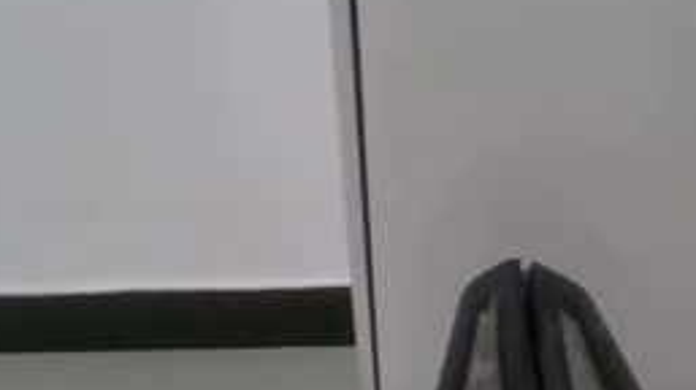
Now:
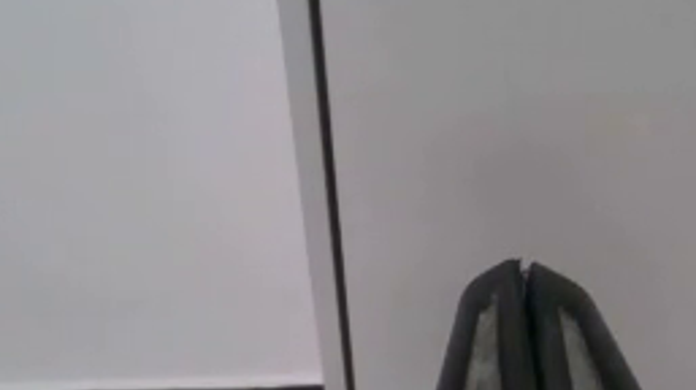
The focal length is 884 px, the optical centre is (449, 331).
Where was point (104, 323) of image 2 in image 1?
[152, 226]
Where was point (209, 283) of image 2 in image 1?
[246, 188]
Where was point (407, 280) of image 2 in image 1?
[427, 105]
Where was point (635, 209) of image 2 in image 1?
[597, 50]
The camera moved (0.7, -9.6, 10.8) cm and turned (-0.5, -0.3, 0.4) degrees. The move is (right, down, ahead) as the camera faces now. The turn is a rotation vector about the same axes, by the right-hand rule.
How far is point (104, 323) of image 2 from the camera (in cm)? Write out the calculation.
Match in image 1: (152, 226)
Lens distortion: small
With the camera's turn undone = (152, 226) rotated by (0.5, 0.3, -0.4) degrees = (156, 220)
Disparity in y = 220 - 323 = -103 px
Pixels from centre = 220 - 331 = -111 px
Depth = (focal length · move down - pixels from centre · move ahead) / disparity = (884 · (-9.6) - (-111) · 10.8) / (-103) = (-8486.4 - (-1198.8)) / (-103) = -7287.6 / (-103) = 70.8 cm
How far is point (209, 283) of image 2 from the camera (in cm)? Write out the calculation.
Match in image 1: (246, 188)
Lens distortion: small
With the camera's turn undone = (246, 188) rotated by (0.5, 0.3, -0.4) degrees = (250, 182)
Disparity in y = 182 - 283 = -101 px
Pixels from centre = 182 - 331 = -149 px
Depth = (focal length · move down - pixels from centre · move ahead) / disparity = (884 · (-9.6) - (-149) · 10.8) / (-101) = (-8486.4 - (-1609.2)) / (-101) = -6877.2 / (-101) = 68.1 cm
